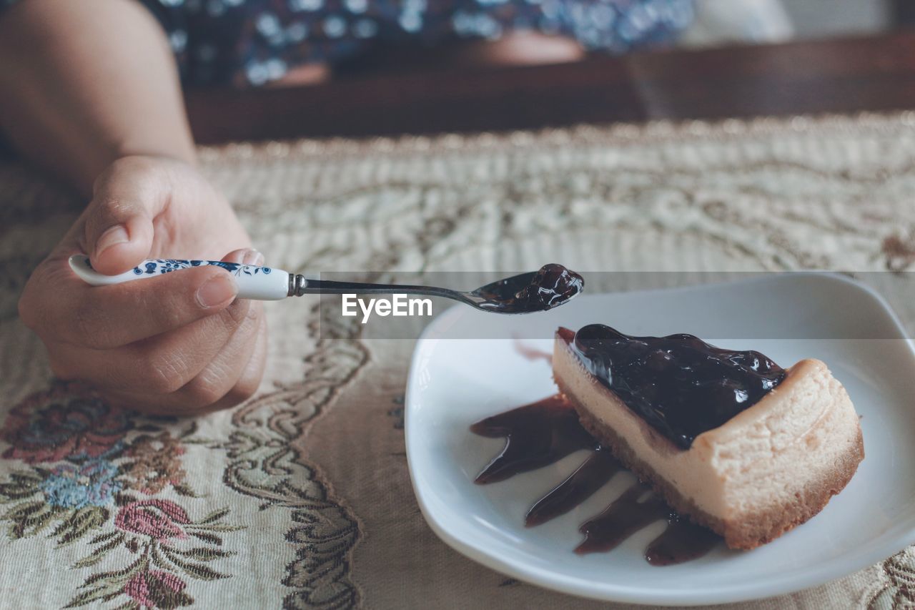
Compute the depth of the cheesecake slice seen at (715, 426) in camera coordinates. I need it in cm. 32.5cm.
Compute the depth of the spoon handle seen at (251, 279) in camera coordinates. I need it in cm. 34.7cm.
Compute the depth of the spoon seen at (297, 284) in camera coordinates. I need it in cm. 35.4cm.
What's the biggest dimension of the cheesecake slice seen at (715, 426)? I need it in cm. 9.1cm.
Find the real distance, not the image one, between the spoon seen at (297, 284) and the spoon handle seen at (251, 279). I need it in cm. 1.4cm.
